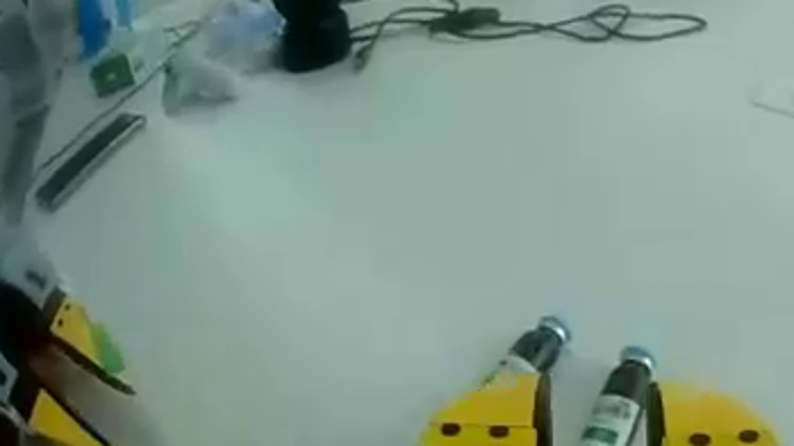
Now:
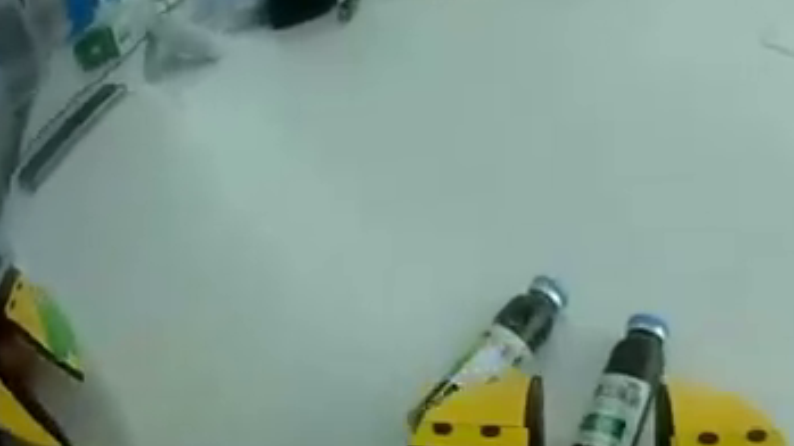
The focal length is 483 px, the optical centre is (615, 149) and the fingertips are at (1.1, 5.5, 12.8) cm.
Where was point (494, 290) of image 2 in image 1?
[501, 327]
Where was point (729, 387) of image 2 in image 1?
[720, 389]
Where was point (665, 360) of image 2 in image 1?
[653, 385]
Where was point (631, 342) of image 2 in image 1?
[624, 370]
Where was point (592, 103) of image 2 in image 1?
[591, 159]
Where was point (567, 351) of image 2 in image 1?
[570, 377]
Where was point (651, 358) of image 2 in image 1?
[640, 383]
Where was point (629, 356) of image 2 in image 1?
[622, 381]
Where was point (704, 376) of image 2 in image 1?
[695, 380]
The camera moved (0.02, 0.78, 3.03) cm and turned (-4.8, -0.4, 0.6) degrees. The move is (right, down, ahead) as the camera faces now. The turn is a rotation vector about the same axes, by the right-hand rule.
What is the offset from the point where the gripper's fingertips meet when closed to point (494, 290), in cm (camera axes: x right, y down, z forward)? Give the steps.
Same point in image 1: (501, 327)
Lens distortion: too large to triangulate
Depth ≈ 17.4 cm
Right of the camera ≈ -4.6 cm
Down from the camera ≈ 5.4 cm
Offset = (right, down, depth) - fingertips = (-4.6, 5.4, 17.4) - (1.1, 5.5, 12.8) = (-5.7, -0.1, 4.6) cm
Would closing now pinch that exact spot? no
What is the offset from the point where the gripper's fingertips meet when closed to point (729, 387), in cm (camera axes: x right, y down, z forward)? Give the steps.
Same point in image 1: (720, 389)
Lens distortion: too large to triangulate
Depth ≈ 14.3 cm
Right of the camera ≈ 3.8 cm
Down from the camera ≈ 7.9 cm
Offset = (right, down, depth) - fingertips = (3.8, 7.9, 14.3) - (1.1, 5.5, 12.8) = (2.7, 2.4, 1.5) cm
Would closing now pinch that exact spot? no
